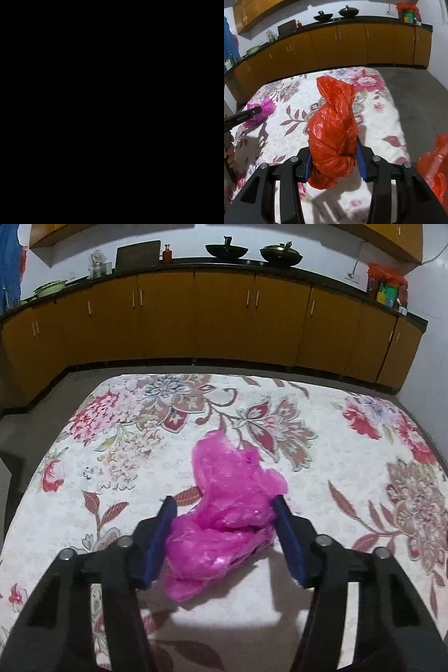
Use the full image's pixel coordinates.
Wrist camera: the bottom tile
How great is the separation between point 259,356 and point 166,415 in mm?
1365

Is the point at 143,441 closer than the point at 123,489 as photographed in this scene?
No

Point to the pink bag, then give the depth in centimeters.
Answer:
(226,517), 9.2 centimeters

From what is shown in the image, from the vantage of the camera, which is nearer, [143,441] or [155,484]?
[155,484]

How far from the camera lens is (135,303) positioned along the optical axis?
1089 millimetres

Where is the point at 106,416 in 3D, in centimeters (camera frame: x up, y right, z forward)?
(3.8, -14.0, 22.2)

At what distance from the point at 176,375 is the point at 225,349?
1.243 m

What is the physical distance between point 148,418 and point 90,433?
7.2cm

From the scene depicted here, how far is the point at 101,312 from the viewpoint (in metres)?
1.099

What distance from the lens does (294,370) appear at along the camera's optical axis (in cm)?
149.1

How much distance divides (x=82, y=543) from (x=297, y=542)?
0.482 ft

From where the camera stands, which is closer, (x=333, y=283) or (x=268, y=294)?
(x=268, y=294)

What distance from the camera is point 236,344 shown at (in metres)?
1.342

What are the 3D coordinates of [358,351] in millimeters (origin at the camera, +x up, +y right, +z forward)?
(757, 1056, 1285)

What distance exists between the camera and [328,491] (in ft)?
0.554

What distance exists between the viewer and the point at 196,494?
0.162 metres

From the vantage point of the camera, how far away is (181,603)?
104 mm

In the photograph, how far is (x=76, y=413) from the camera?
0.228 m
